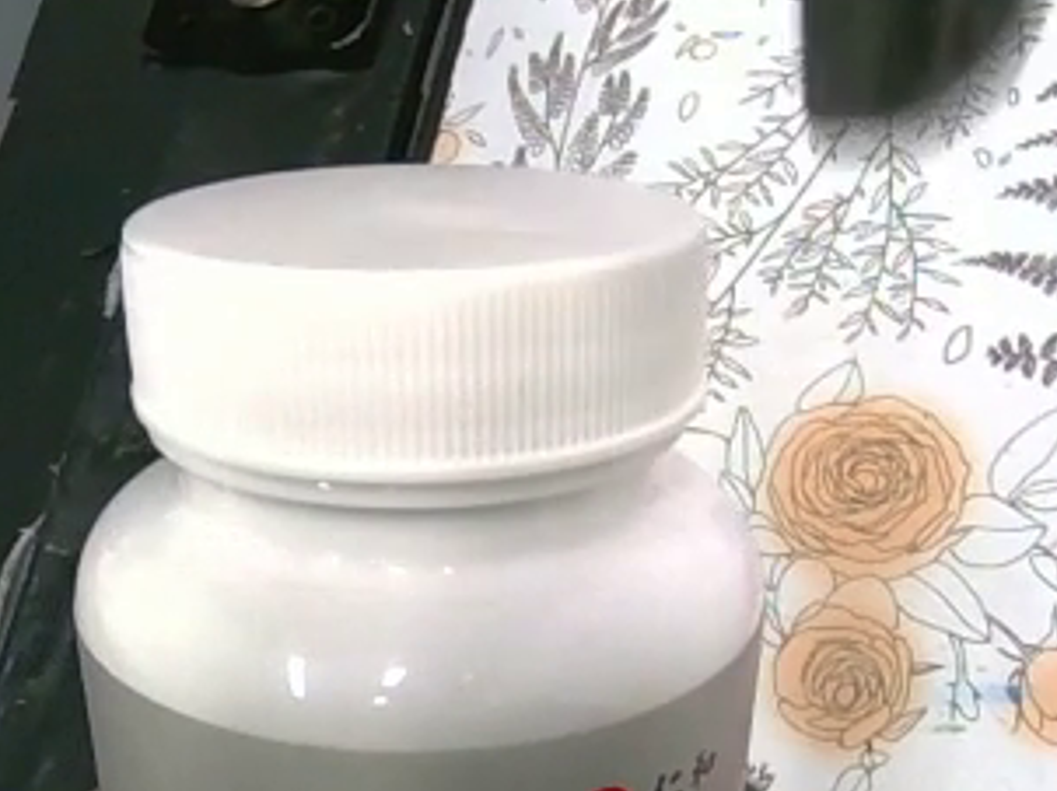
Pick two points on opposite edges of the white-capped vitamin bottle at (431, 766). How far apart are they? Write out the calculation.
Actual span ≈ 4.5 cm
Endpoints: (99, 766), (743, 766)
Span in pixels = 743 − 99 = 644 px
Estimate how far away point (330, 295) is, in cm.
7.6
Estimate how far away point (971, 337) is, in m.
0.281
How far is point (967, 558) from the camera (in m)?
0.265
